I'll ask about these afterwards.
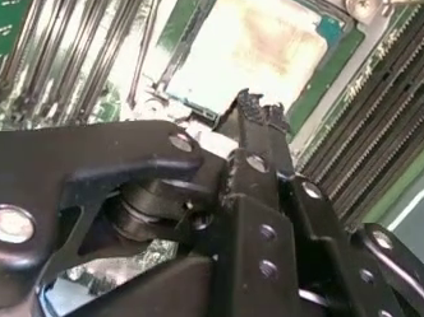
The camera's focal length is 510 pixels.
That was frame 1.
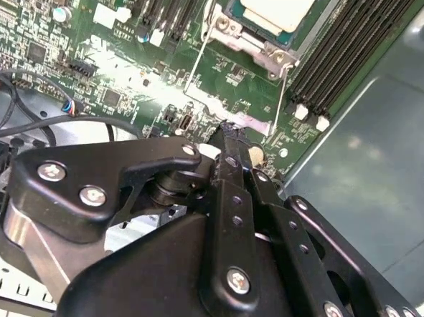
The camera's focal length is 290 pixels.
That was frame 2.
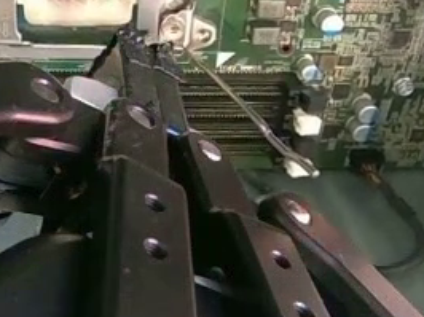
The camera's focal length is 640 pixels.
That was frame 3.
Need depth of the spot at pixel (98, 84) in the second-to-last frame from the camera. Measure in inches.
8.4
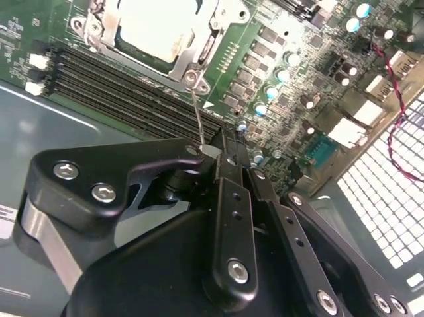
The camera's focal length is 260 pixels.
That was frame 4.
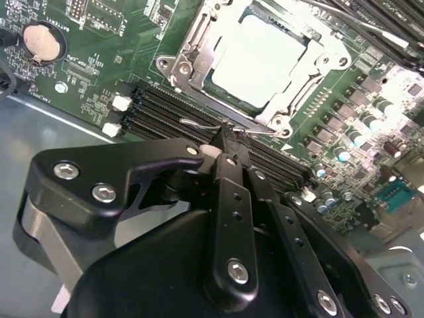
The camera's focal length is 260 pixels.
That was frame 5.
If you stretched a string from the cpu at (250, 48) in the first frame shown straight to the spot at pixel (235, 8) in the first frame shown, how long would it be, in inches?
0.6
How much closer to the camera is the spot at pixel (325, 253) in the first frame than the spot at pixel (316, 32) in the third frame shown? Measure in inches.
5.7
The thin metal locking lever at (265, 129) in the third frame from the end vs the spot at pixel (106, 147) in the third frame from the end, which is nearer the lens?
spot at pixel (106, 147) in the third frame from the end
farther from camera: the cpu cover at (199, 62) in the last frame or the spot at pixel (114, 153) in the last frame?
cpu cover at (199, 62) in the last frame
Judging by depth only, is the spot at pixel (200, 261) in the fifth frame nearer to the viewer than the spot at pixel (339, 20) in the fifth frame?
yes
